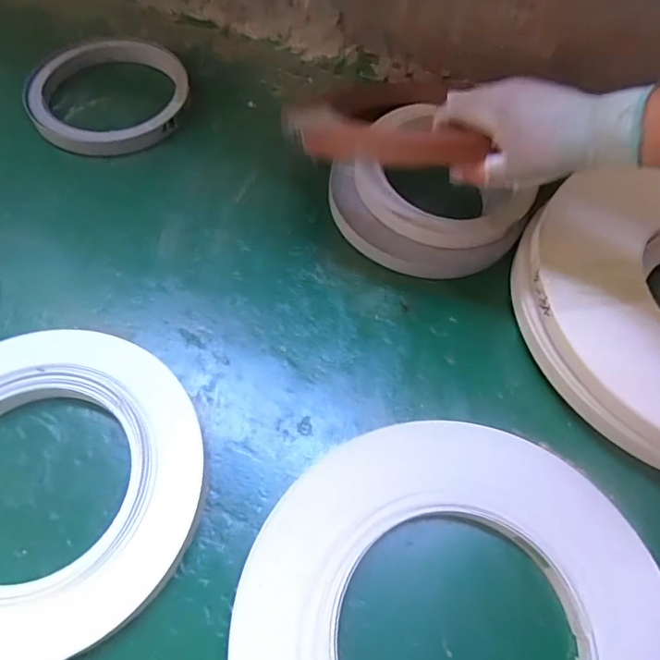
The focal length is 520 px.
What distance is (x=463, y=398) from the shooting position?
0.52m

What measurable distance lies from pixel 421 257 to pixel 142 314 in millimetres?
314

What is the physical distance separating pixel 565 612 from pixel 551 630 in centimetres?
1.9

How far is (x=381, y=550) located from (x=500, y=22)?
60.3cm

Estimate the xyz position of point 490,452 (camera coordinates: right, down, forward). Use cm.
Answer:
(14.5, 11.1, 47.0)

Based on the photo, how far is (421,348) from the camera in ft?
1.78

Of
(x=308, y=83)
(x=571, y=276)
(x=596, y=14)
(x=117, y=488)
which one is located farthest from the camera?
(x=308, y=83)

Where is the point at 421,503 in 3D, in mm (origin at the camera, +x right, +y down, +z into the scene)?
(80, 151, 453)

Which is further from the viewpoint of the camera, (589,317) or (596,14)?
(596,14)

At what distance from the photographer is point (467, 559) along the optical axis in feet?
1.48

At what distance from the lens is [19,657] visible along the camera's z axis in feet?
1.25

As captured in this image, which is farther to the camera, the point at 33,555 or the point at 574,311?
the point at 574,311

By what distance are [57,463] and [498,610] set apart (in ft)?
1.34

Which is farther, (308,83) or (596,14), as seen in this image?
(308,83)

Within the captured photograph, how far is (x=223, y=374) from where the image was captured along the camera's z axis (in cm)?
52.7

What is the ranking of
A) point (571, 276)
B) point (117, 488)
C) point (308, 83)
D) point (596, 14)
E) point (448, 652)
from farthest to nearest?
1. point (308, 83)
2. point (596, 14)
3. point (571, 276)
4. point (117, 488)
5. point (448, 652)

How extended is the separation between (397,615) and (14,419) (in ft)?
1.28

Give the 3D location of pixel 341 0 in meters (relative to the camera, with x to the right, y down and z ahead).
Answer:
(0.015, -0.431, 0.679)

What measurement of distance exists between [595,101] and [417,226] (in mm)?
208

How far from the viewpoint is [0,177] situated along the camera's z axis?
25.11 inches

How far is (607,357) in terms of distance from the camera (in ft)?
1.55

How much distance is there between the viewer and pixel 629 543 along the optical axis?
446 mm

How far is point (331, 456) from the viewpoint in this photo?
0.47m
